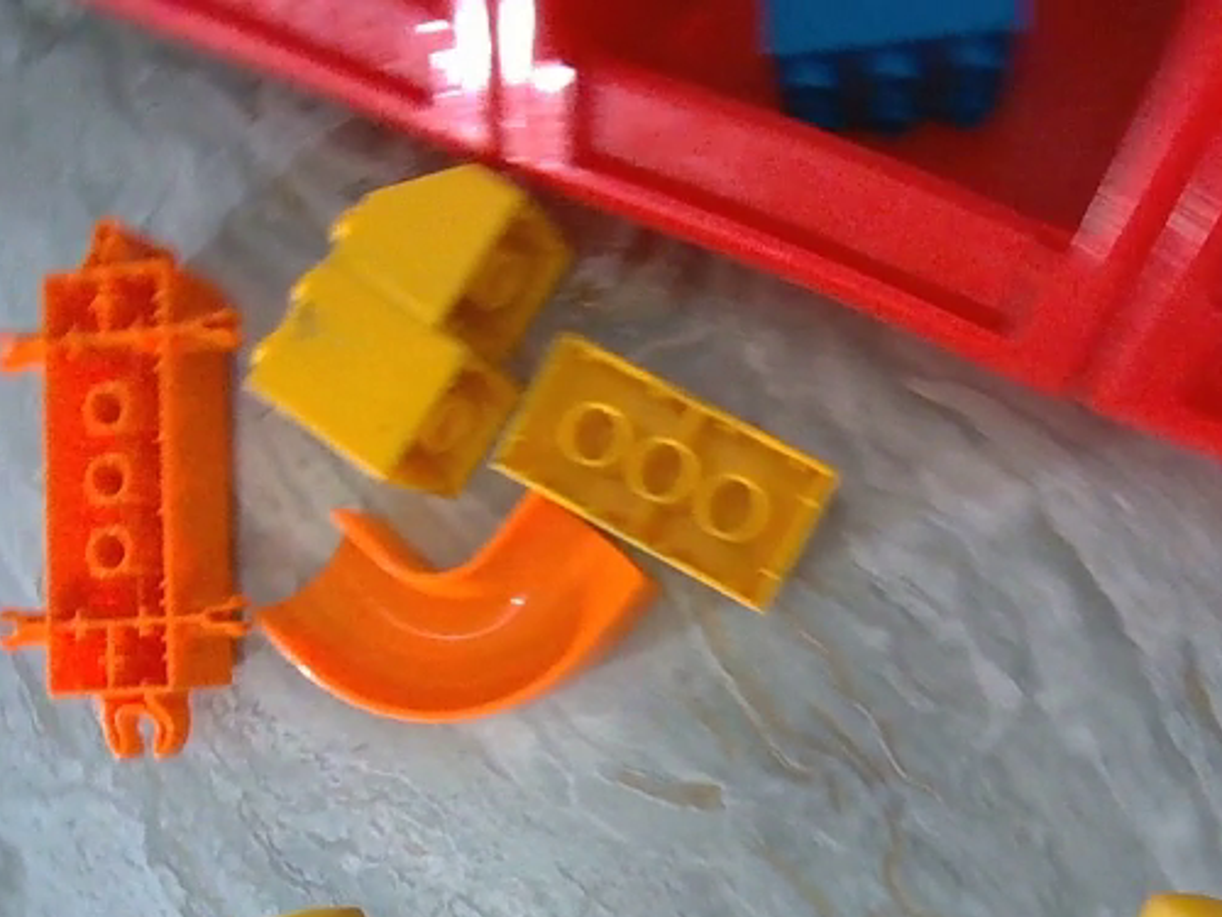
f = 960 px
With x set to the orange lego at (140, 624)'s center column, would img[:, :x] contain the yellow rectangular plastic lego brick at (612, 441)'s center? no
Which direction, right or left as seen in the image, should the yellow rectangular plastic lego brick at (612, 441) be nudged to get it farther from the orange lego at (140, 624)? right
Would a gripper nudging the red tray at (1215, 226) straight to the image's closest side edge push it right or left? right
